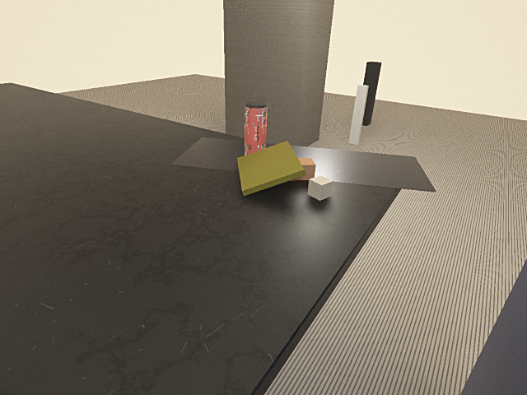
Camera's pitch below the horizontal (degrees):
27
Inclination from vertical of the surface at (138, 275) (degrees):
90
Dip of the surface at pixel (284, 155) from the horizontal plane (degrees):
19
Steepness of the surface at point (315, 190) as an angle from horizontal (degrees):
90
